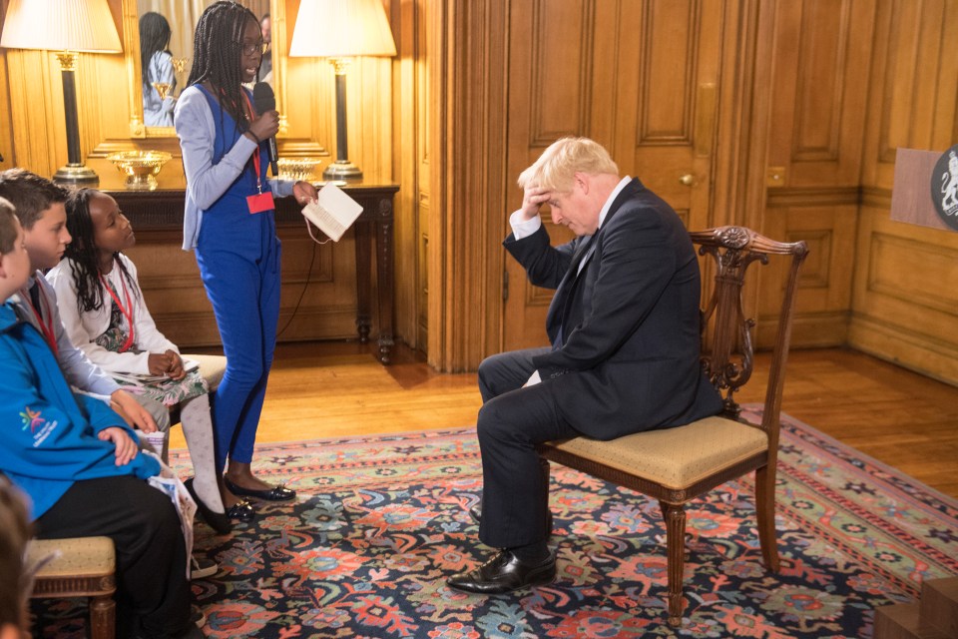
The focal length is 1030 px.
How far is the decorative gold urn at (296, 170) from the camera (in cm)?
524.6
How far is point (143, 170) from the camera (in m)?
4.992
